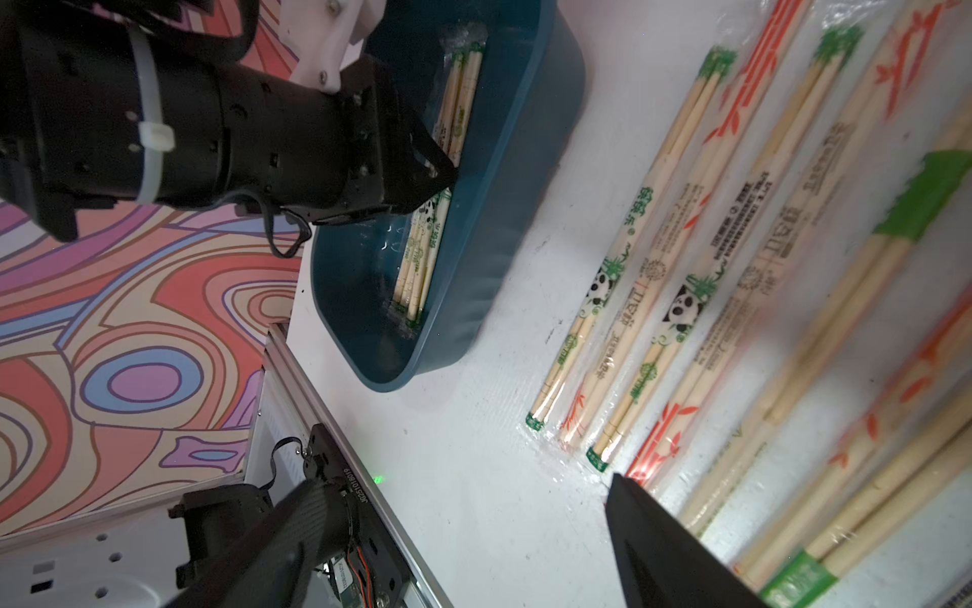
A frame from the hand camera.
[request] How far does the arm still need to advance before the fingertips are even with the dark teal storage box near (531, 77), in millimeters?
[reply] Roughly 120 millimeters ahead of the tips.
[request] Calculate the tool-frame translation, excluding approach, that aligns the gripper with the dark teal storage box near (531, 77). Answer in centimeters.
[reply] Move the gripper 2.6 centimeters to the right and 10.5 centimeters up.
